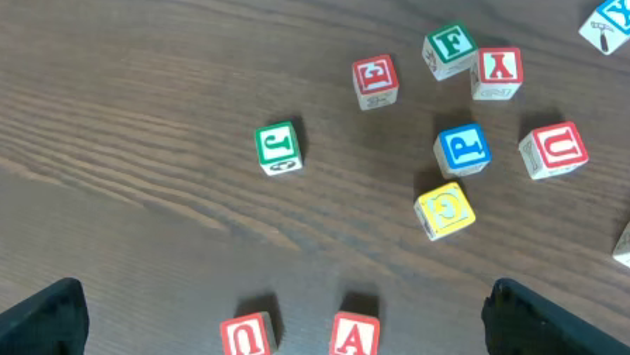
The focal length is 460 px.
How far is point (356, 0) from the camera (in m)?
0.417
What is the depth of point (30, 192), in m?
0.411
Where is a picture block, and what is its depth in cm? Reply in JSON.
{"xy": [377, 85], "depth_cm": 35.4}
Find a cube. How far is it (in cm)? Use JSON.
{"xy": [623, 14], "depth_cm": 34.0}
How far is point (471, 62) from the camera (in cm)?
36.5
